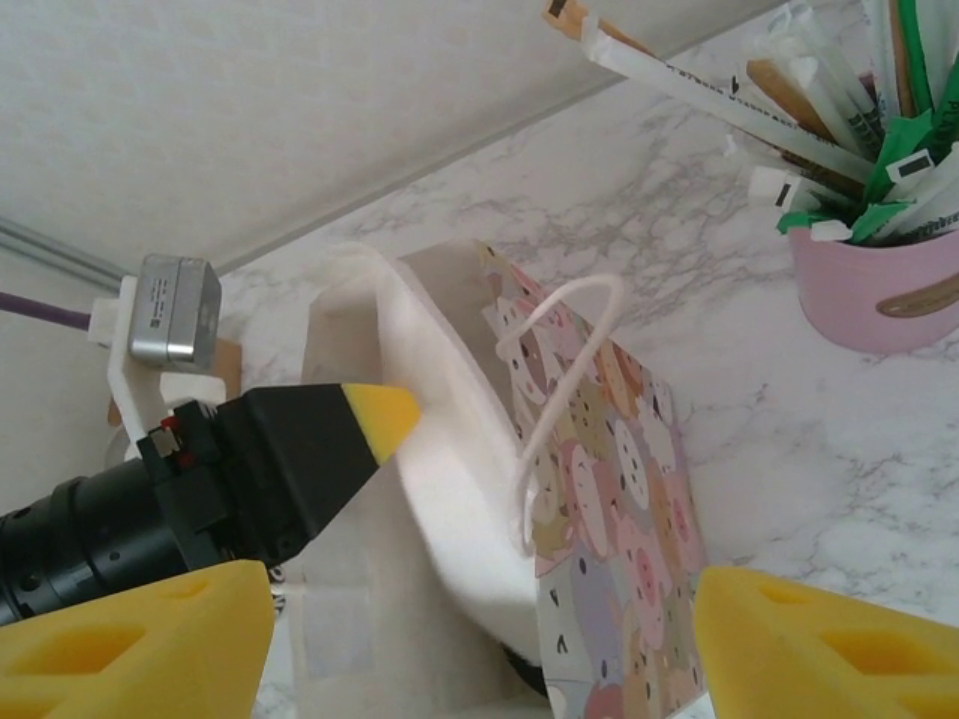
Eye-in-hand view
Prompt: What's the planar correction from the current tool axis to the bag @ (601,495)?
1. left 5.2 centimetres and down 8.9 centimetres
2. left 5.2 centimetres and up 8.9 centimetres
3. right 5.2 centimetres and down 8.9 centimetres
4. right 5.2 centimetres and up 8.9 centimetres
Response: 3

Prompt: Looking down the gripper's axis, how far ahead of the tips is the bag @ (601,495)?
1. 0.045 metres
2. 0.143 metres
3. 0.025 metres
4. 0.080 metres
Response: 2

